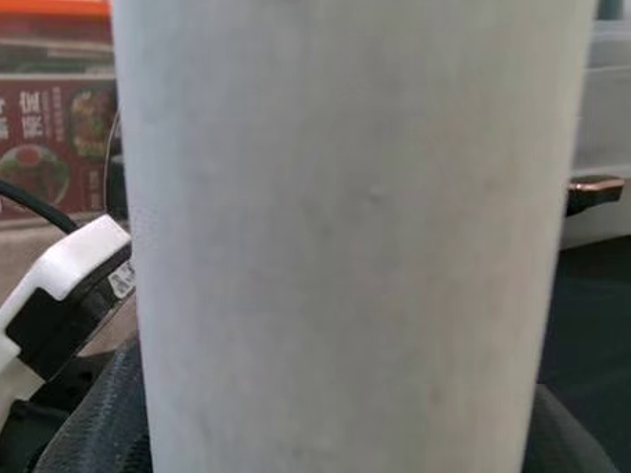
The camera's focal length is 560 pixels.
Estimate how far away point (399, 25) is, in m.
0.05
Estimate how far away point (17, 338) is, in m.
0.17
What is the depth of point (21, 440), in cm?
18.9
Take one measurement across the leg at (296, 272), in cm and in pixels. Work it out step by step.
Actual size ≈ 4.4 cm
Opposite edges: (136, 272), (553, 272)
Size in pixels = 553 - 136 = 417 px
